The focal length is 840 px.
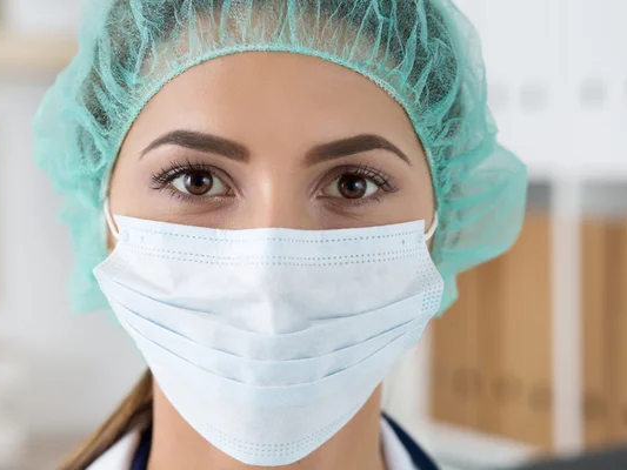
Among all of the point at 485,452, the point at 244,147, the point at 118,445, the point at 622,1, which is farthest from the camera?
the point at 485,452

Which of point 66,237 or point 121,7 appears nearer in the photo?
point 121,7

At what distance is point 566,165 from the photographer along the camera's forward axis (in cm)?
251

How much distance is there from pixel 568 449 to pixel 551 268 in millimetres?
543

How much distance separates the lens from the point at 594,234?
2424 millimetres

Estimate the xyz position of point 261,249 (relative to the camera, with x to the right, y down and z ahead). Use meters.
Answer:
(-0.05, 0.02, 0.88)

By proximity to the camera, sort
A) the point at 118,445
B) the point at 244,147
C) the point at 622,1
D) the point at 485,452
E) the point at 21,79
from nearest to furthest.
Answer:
the point at 244,147
the point at 118,445
the point at 622,1
the point at 485,452
the point at 21,79

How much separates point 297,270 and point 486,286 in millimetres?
1891

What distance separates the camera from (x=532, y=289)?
258 centimetres

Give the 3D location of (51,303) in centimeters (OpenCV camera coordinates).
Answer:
(-107, 28, 345)

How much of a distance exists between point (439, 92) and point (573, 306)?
63.8 inches

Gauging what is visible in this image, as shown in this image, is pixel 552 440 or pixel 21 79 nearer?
pixel 552 440

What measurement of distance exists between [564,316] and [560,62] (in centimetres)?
76

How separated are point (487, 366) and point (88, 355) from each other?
66.2 inches

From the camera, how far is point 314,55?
91 centimetres

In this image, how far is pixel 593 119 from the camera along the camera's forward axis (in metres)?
2.45

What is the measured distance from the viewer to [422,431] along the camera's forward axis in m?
2.92

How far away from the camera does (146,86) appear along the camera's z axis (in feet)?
3.14

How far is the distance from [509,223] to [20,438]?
2.51 m

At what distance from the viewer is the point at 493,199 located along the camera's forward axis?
1.14 metres

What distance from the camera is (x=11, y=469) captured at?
10.1 feet

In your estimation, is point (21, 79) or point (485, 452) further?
point (21, 79)

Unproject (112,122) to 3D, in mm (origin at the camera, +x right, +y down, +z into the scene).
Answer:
(-237, -132, 997)
